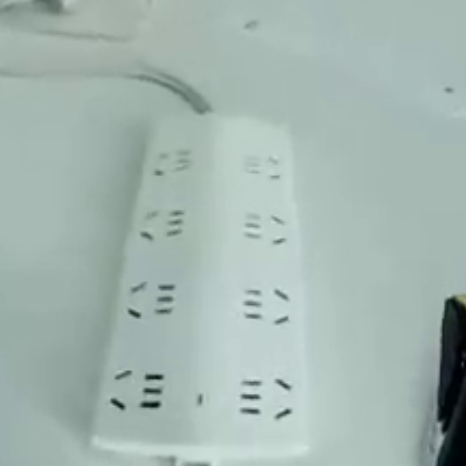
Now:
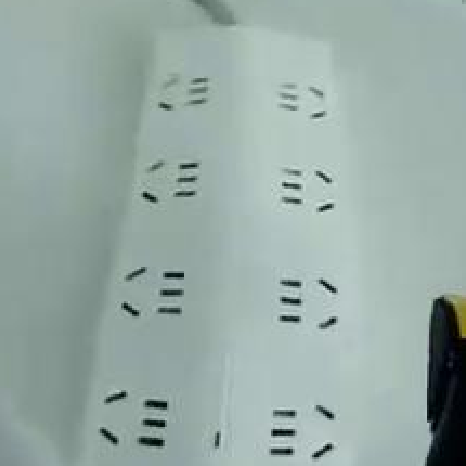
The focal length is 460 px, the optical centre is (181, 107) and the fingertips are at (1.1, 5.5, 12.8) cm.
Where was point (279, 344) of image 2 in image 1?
[244, 333]
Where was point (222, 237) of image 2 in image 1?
[201, 261]
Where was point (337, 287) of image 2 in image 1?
[288, 295]
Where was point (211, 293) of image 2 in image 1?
[194, 299]
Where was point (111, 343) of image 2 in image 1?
[120, 336]
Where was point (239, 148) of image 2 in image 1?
[214, 200]
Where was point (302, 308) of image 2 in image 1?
[261, 309]
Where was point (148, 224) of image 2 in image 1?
[146, 254]
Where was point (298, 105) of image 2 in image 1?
[259, 170]
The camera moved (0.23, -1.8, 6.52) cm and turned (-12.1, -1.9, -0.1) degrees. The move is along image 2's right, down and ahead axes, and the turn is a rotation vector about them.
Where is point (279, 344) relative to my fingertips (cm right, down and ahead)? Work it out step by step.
In image 1: (244, 333)
Lens distortion: noticeable, but triangulation still works here
Without the rotation = (244, 333) rotated by (12.1, 1.9, 0.1) degrees = (254, 223)
Shift in y = 223 - 344 = -121 px
Pixels from centre = 223 - 107 = 116 px
Depth = (focal length * move down - pixels from centre * move ahead) / shift = (460 * (-1.8) - 116 * 6.52) / (-121) = (-828 - 756.32) / (-121) = -1584.32 / (-121) = 13.1 cm
Right of the camera: about 3.1 cm
Down from the camera: about 7.6 cm
From the fingertips = (right, down, depth) - fingertips = (3.1, 7.6, 13.1) - (1.1, 5.5, 12.8) = (2.0, 2.1, 0.3) cm
Between the fingers? no
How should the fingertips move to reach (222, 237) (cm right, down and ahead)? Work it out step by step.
In image 1: (201, 261)
Lens distortion: small
Without the rotation = (201, 261) rotated by (12.1, 1.9, 0.1) degrees = (215, 159)
Shift in y = 159 - 237 = -78 px
Pixels from centre = 159 - 107 = 52 px
Depth = (focal length * move down - pixels from centre * move ahead) / shift = (460 * (-1.8) - 52 * 6.52) / (-78) = (-828 - 339.04) / (-78) = -1167.04 / (-78) = 15.0 cm
Right of the camera: about 1.4 cm
Down from the camera: about 4.4 cm
From the fingertips = (right, down, depth) - fingertips = (1.4, 4.4, 15.0) - (1.1, 5.5, 12.8) = (0.3, -1.1, 2.2) cm
Between the fingers? no
